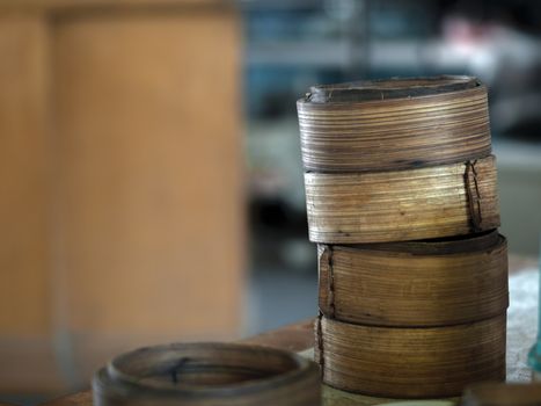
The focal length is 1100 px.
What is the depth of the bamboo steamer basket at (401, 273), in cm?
120.7
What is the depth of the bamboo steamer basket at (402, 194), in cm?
121.5
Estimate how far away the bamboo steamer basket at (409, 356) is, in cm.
121.1
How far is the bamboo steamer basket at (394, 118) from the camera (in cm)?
121.0
